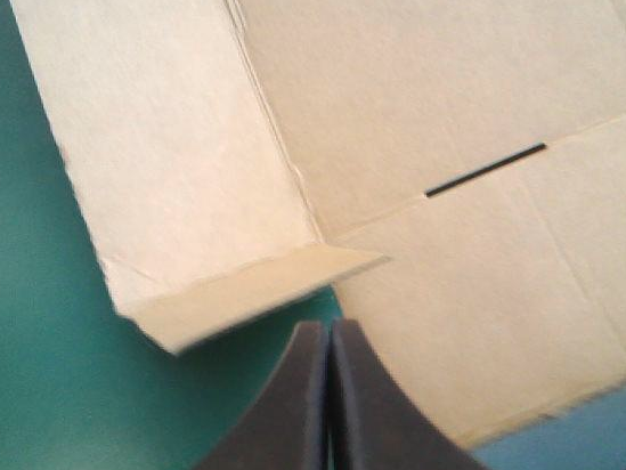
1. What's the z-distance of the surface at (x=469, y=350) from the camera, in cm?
26.7 cm.
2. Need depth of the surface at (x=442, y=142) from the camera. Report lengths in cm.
29.7 cm, roughly.
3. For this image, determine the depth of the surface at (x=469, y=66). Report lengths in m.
0.308 m.
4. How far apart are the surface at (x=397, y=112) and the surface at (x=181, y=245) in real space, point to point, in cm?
Roughly 13.4 cm.
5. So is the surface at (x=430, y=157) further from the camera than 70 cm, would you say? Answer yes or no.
no
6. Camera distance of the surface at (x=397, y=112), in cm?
The depth is 30.2 cm.
